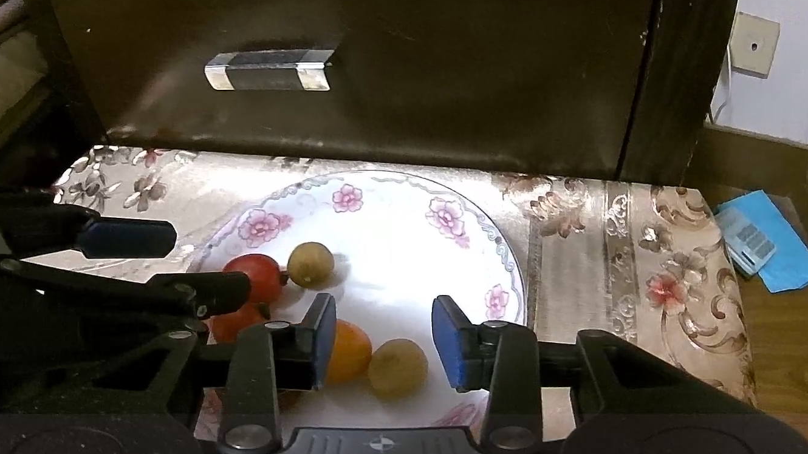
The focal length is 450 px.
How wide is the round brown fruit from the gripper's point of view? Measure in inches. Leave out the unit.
1.0

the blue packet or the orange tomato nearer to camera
orange tomato

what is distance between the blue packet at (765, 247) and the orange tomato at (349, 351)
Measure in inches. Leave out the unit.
27.0

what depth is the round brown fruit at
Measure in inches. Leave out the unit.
9.3

